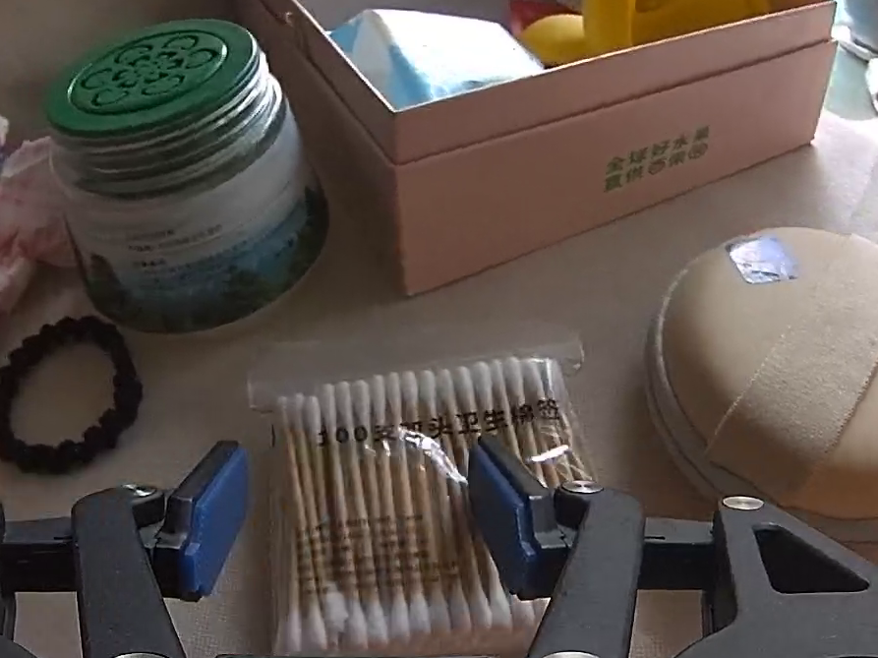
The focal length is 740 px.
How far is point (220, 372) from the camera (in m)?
0.217
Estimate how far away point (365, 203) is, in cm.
23.4
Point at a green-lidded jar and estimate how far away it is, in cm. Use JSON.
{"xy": [191, 192], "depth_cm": 18.5}
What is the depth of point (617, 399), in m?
0.193
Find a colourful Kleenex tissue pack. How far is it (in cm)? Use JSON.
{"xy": [420, 58], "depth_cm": 24.1}
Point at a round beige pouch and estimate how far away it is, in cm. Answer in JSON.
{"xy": [813, 383], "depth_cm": 14.5}
